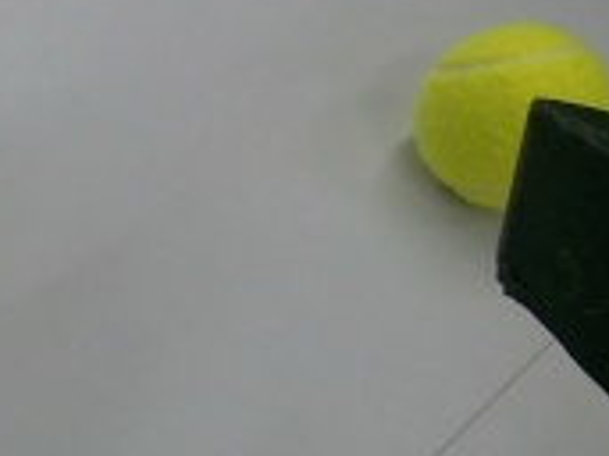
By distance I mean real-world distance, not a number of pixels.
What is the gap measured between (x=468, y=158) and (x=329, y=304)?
70 mm

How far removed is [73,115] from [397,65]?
0.481ft

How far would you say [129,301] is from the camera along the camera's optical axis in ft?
0.842

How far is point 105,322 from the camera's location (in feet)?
0.818

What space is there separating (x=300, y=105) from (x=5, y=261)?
141 mm

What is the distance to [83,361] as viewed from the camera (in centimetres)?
24.0

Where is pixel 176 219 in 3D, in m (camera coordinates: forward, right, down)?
(0.281, -0.047, -0.003)

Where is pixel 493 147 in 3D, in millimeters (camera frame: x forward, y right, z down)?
(278, 61, -27)

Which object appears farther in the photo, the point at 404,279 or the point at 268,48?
the point at 268,48

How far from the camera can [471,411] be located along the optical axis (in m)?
0.268

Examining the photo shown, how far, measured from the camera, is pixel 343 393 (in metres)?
0.259

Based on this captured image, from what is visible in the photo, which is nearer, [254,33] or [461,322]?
[461,322]

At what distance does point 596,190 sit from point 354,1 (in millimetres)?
301

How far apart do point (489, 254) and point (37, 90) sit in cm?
18.7

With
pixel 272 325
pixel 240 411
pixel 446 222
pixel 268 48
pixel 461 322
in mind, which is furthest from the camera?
pixel 268 48

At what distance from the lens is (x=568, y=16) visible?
404 mm

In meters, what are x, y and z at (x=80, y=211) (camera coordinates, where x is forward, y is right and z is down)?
(0.272, -0.082, -0.006)

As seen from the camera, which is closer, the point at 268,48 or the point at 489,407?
the point at 489,407

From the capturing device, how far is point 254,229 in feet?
0.942

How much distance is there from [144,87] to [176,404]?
0.139m

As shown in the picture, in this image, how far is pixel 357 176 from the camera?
31.5 centimetres

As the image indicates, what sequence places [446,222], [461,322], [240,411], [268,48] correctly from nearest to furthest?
1. [240,411]
2. [461,322]
3. [446,222]
4. [268,48]

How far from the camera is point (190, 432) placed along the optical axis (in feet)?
0.775
